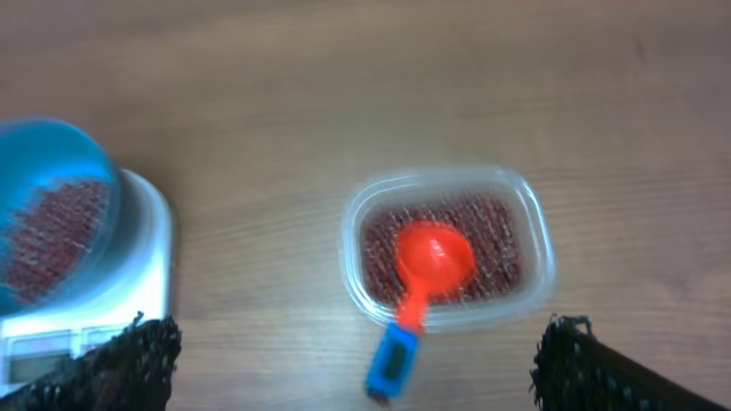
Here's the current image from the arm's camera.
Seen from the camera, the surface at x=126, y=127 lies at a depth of 17.0 inches.
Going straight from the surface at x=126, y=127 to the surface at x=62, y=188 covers 4.2 inches.
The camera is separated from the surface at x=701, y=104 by 15.2 inches.
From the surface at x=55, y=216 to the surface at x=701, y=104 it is 25.8 inches.
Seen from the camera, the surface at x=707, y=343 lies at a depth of 12.5 inches.
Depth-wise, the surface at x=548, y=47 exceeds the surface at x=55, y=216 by 3.0 inches.
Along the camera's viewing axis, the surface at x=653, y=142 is 14.8 inches out.
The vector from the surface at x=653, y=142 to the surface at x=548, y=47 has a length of 5.9 inches.
